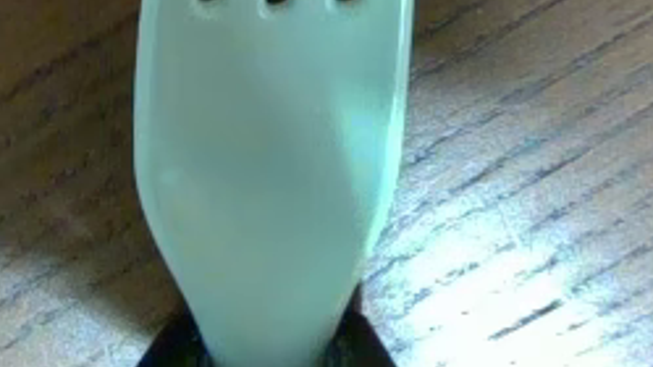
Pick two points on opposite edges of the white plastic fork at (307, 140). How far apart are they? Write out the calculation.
Real span ≈ 2.6 cm
Opposite edges: (134, 127), (401, 148)
Span in the image = √((401 - 134)² + (148 - 127)²) = 268 px
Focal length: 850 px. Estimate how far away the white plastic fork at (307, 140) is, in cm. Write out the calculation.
Distance = focal length × real span / span in the image = 850 × 2.6 / 268 = 8.2 cm
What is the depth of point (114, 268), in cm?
9.3
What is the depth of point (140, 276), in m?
0.093
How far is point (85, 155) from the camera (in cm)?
8.8
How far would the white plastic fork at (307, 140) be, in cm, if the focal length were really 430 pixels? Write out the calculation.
Distance = focal length × real span / span in the image = 430 × 2.6 / 268 = 4.2 cm
